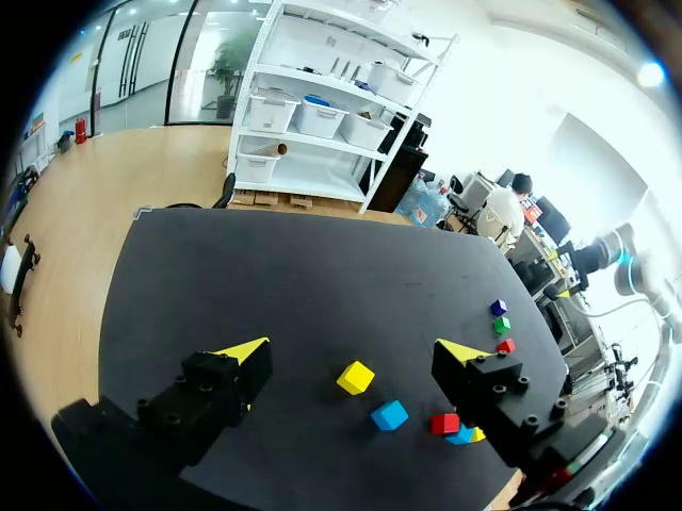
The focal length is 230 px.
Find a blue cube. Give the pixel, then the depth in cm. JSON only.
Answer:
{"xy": [389, 416], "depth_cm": 22.0}

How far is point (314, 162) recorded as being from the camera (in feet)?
5.928

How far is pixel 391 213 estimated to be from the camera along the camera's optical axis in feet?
7.035

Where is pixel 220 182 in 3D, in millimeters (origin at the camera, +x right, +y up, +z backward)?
(-1095, 651, -1561)

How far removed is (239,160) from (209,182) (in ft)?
1.792

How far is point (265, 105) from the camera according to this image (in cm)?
95.7

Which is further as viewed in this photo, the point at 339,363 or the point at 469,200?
the point at 469,200

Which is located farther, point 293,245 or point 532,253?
point 532,253

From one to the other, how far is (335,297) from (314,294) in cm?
3.3

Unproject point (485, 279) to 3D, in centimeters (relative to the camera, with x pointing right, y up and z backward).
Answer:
(40.6, -5.7, -59.3)

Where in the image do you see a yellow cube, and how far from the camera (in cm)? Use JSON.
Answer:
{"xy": [354, 377], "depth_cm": 24.2}

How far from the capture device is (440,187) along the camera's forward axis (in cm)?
215.5

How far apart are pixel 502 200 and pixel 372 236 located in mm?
1931

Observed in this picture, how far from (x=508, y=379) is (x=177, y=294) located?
34.7 cm

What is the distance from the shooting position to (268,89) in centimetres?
103.7

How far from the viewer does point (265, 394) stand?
0.212 metres

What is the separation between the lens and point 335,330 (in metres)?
0.310

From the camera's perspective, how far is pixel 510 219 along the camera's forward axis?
170.3 centimetres

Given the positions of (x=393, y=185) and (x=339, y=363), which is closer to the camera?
(x=339, y=363)
